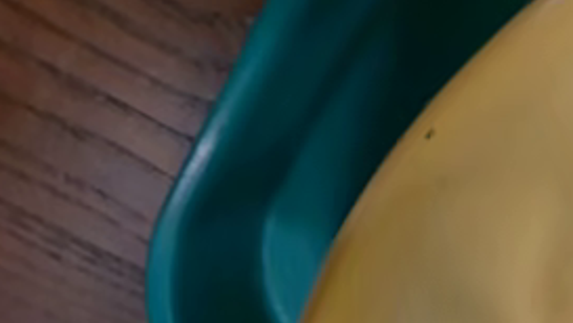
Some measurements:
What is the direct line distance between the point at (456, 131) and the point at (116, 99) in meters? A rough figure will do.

About 0.06 m, straight-line.

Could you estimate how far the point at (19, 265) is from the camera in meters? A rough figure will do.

About 0.13 m.

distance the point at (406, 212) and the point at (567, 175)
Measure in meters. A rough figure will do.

roughly 0.02 m

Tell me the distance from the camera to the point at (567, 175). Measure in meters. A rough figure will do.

0.09 m.

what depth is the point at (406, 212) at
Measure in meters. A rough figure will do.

The point at (406, 212) sits about 0.09 m away.

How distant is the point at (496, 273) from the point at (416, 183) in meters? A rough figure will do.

~0.02 m

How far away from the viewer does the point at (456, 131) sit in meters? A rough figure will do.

Around 0.08 m.

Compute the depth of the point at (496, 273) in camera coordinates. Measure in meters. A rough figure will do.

Close to 0.09 m.

